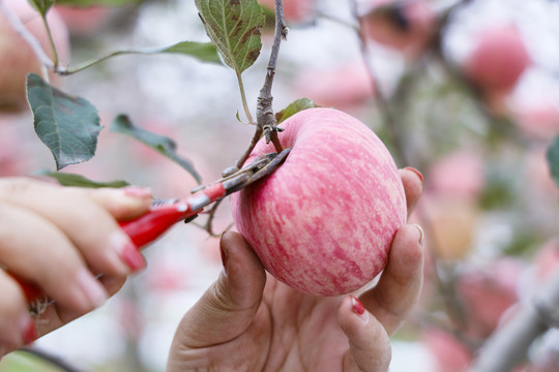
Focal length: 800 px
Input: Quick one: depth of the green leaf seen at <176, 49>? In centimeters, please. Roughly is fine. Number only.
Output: 46
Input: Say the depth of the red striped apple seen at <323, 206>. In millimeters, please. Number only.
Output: 377
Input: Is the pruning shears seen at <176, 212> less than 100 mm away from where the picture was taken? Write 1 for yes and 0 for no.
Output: 0
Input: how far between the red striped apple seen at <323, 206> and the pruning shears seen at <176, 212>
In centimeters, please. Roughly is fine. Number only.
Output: 7
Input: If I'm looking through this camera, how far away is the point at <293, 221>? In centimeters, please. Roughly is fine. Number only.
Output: 38
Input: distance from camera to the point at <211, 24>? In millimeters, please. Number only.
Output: 387
